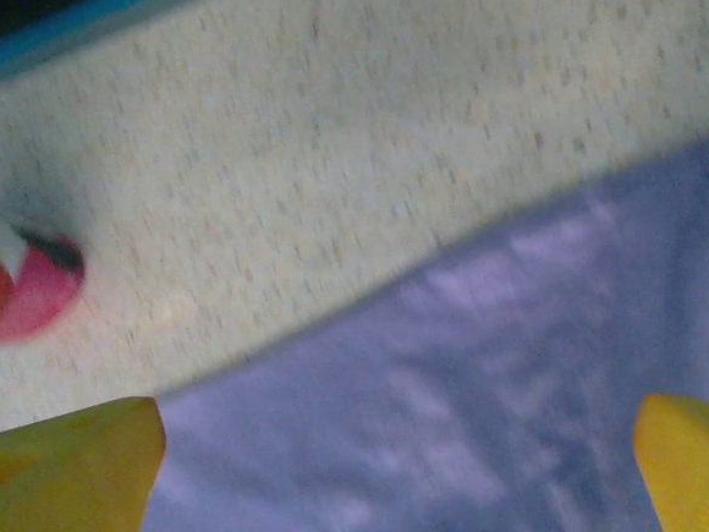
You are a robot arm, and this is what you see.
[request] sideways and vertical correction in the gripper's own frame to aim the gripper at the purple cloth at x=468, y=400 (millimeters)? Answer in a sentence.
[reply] The gripper should go 27 millimetres to the right and 57 millimetres down.
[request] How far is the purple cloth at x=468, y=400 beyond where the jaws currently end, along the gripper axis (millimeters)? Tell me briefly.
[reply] 64 millimetres along the approach axis.
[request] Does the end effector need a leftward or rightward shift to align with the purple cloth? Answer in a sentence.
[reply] That's right.
